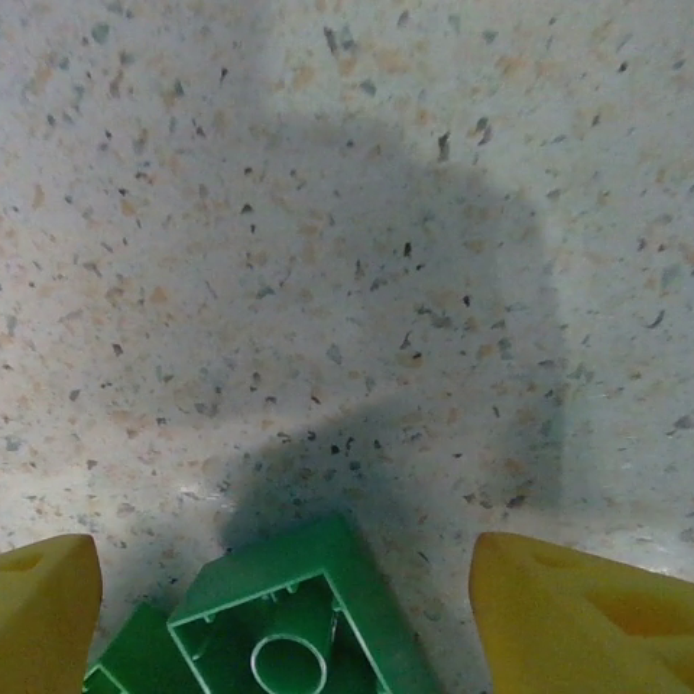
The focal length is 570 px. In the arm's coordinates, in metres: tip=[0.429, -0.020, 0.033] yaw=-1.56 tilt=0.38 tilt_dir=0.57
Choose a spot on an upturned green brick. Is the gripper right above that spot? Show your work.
Upturned green brick: pixel (295, 615)
Where the gripper would land: (285, 558)
Offset right in the picture ≈ 0.002 m
Offset up in the picture ≈ -0.011 m
Picture right, in the arm's axes = (cos(yaw), sin(yaw)) = (cos(-1.56), sin(-1.56)) = (0.011, -1.000)
Picture up, in the arm's axes = (-sin(yaw), cos(yaw)) = (1.000, 0.011)
Move = offset right * picture right + offset up * picture up = 0.002 * (0.011, -1.000) + (-0.011) * (1.000, 0.011) = (-0.011, -0.002) m
Target = tip + move = (0.429, -0.020) + (-0.011, -0.002) = (0.418, -0.022) m
Length of the move = sqrt((-0.011)^2 + (-0.002)^2) = 0.011 m
Lined up (within 0.02 m)? 0.011 < 0.02, so yes
